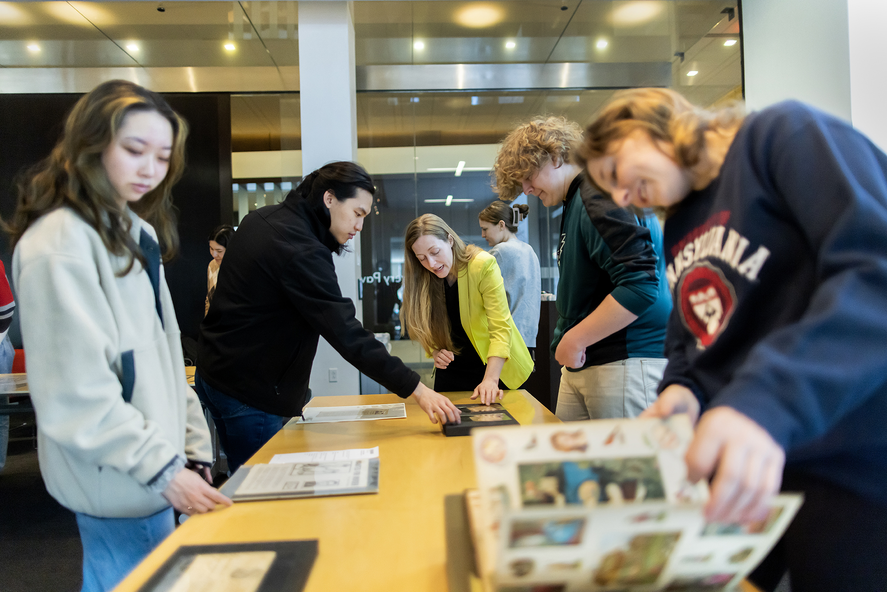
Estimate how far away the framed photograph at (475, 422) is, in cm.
157.2
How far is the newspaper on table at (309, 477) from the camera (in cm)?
117.0
